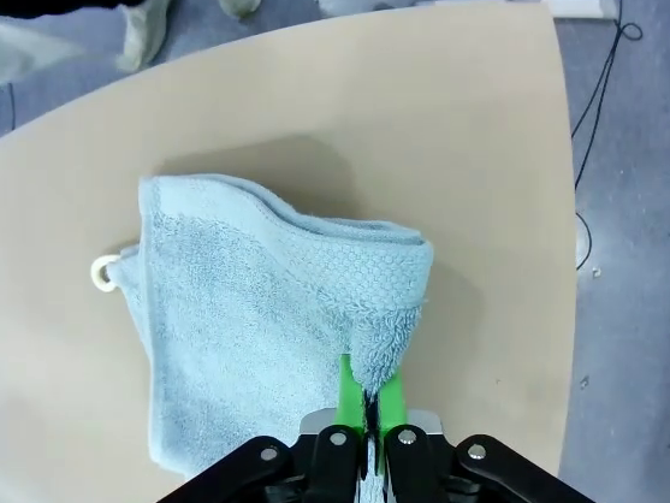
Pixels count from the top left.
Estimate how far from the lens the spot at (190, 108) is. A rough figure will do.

~205 mm

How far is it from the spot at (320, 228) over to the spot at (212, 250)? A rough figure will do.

~59 mm

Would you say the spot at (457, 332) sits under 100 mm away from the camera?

nope

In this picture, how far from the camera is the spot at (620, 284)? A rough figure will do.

~1012 mm

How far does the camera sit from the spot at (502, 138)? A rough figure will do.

~181 mm

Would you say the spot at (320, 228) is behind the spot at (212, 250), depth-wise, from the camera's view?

nope

